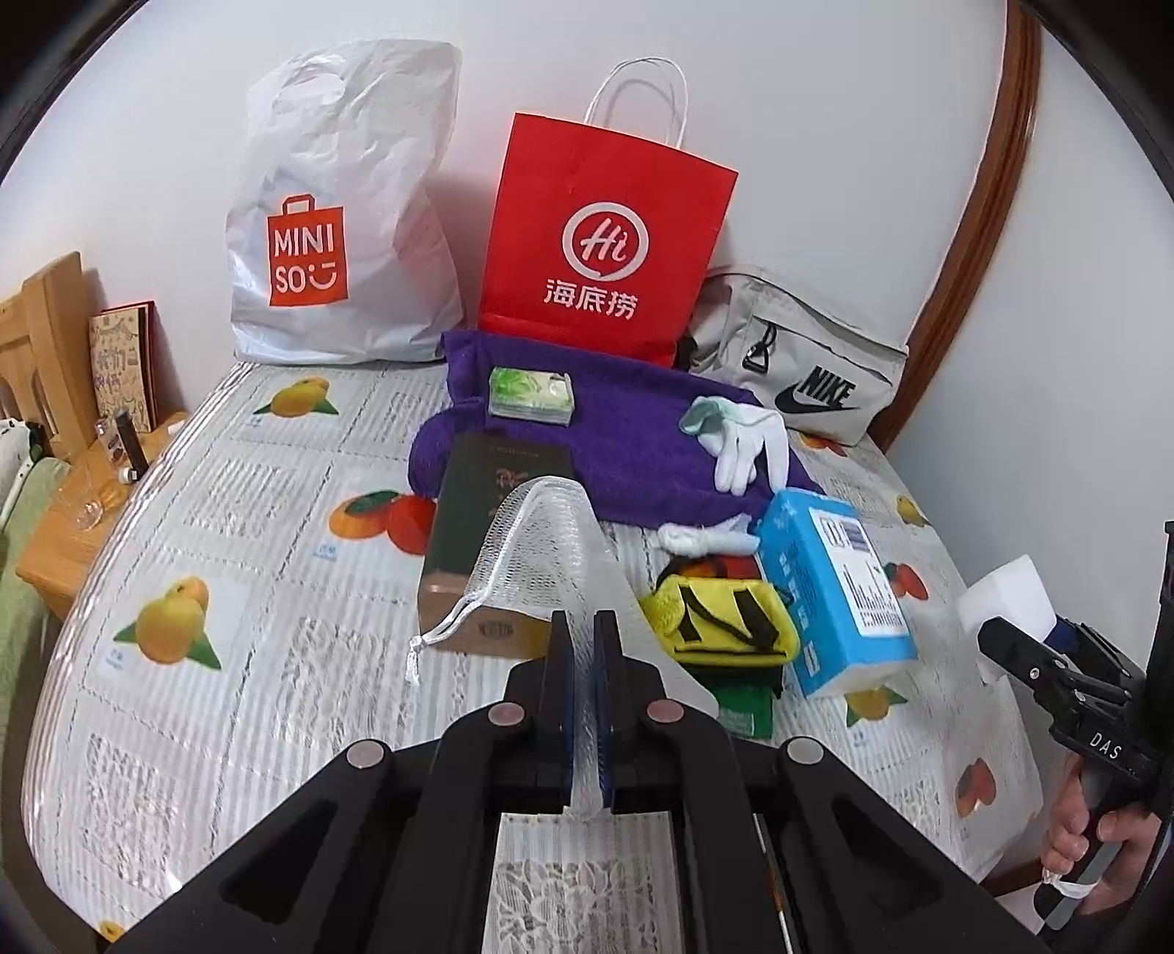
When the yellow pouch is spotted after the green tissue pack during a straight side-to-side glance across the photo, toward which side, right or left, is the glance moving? right
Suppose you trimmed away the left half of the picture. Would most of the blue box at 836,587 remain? yes
